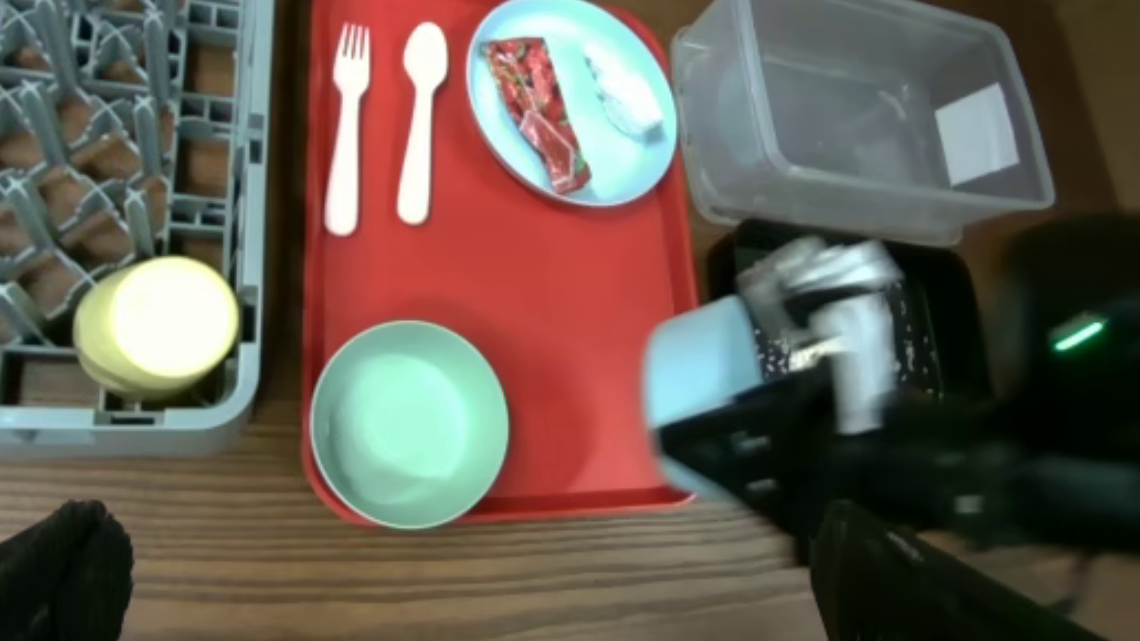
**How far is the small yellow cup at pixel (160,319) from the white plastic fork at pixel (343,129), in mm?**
213 mm

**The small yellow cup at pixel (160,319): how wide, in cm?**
7.8 cm

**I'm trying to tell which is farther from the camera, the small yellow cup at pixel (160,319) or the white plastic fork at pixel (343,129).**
the white plastic fork

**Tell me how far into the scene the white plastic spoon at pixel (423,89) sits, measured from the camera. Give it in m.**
0.524 m

